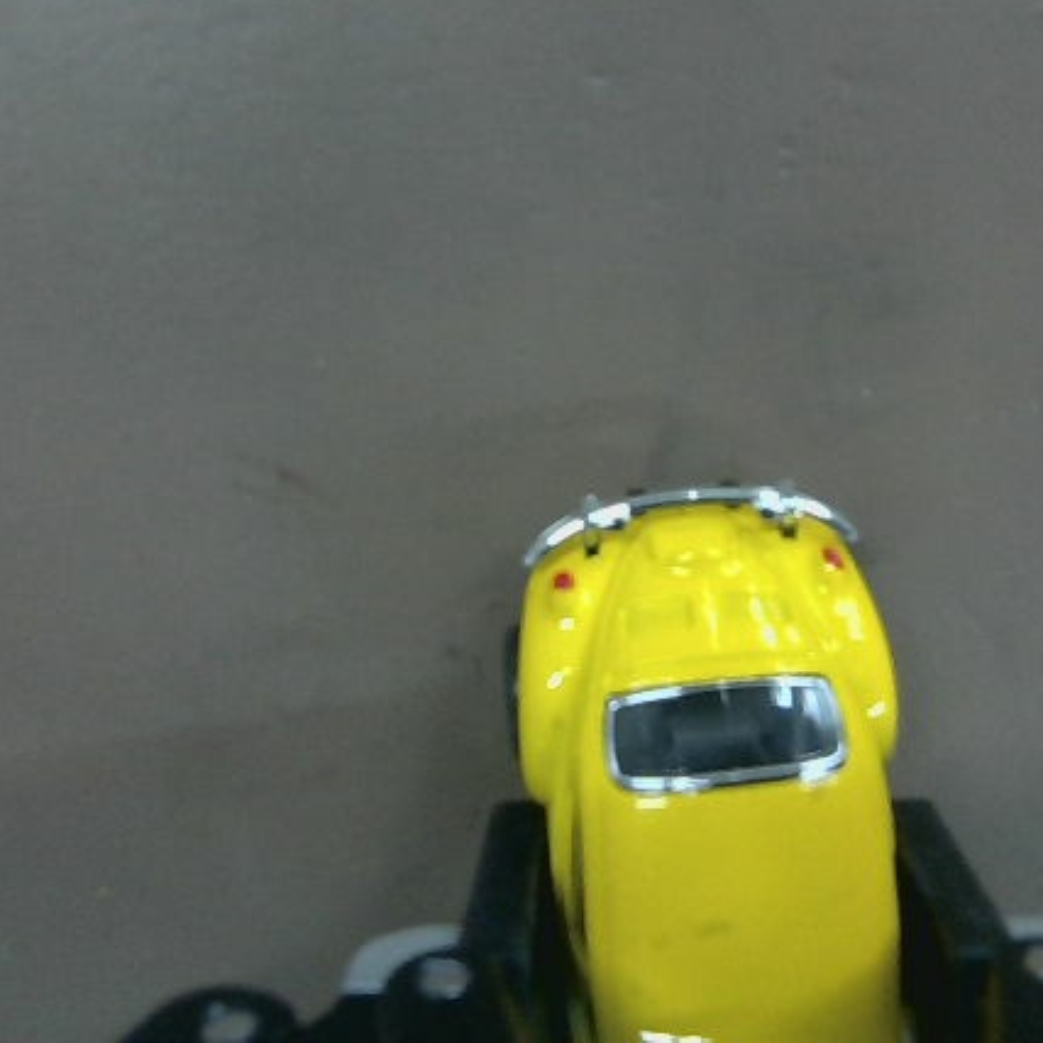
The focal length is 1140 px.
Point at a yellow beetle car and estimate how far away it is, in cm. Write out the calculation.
Location: (707, 714)
Edge pixels: (520, 768), (884, 763)
Apparent size = √((884 - 520)² + (768 - 763)²) = 364 px
Real size ≈ 4.1 cm
Depth = focal length · real size / apparent size = 1140 · 4.1 / 364 = 12.8 cm
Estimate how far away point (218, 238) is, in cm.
14.2
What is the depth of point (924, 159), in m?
0.149
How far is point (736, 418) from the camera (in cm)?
15.2
